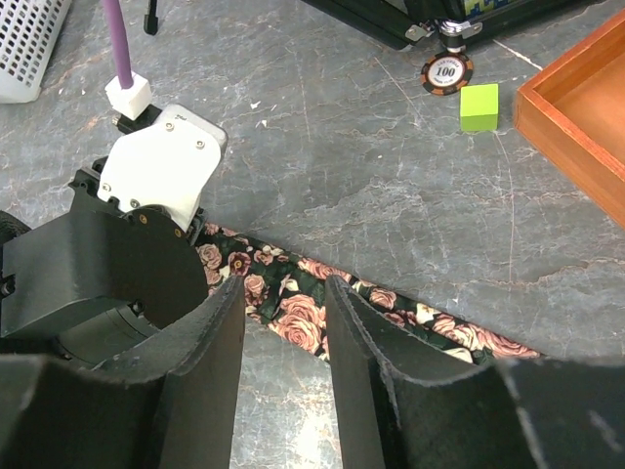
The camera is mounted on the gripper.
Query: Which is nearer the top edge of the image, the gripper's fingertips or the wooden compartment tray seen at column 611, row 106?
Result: The wooden compartment tray seen at column 611, row 106 is closer to the top edge than the gripper's fingertips.
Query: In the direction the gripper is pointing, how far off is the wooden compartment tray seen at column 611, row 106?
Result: The wooden compartment tray: 166 mm.
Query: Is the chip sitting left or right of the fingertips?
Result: Easy: right.
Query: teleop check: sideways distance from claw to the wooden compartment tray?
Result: Something like 221 mm to the right.
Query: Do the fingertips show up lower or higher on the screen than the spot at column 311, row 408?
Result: In the image, the fingertips appear higher than the spot at column 311, row 408.
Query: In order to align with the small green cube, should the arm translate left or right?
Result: Going by the photo, right.
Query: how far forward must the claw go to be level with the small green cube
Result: About 187 mm, forward only.
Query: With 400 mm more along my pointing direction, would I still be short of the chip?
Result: no
